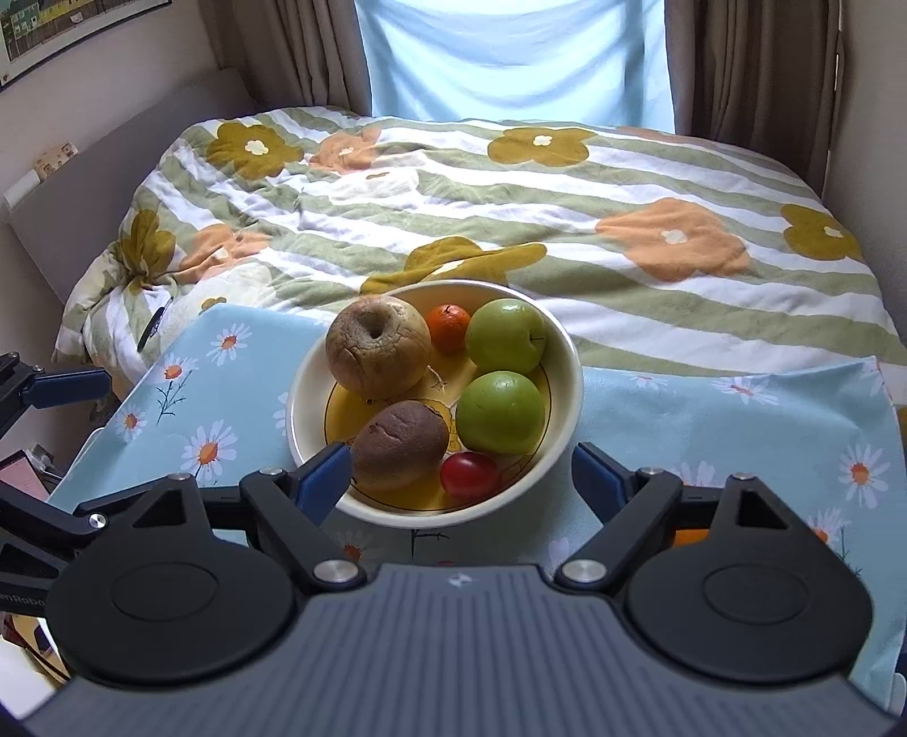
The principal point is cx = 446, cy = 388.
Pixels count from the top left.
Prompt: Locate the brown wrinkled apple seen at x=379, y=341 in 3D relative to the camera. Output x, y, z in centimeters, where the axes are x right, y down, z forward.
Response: -5.0, -0.4, 26.6

